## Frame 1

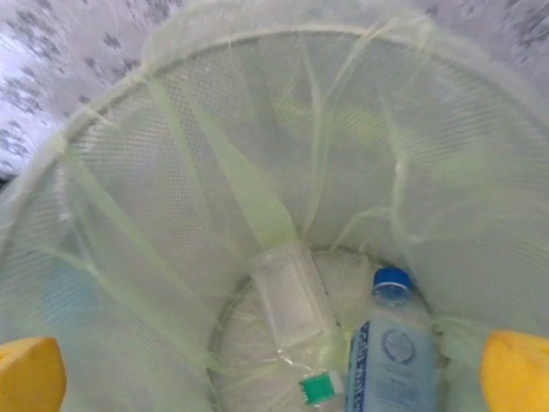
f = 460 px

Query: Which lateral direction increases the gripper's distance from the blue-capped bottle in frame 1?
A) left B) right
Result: A
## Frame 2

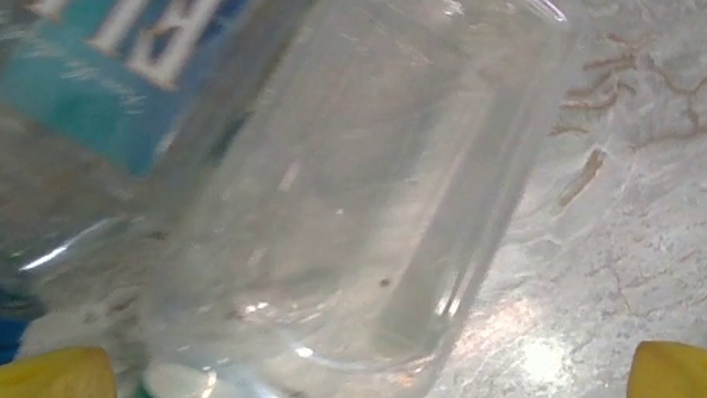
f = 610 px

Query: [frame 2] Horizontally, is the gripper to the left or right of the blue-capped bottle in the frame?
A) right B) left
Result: A
